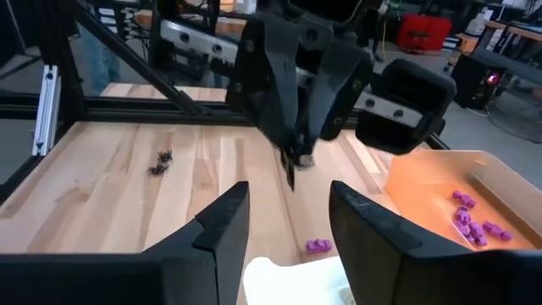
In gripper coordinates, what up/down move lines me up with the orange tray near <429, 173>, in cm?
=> Down: 14.6cm.
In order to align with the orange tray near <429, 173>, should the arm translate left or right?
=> Right.
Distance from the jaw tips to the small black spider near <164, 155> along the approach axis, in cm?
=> 33.8cm.
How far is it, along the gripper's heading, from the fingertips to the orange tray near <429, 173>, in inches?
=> 13.0in.
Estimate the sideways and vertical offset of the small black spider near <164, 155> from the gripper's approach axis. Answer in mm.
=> Left: 188mm and down: 116mm.
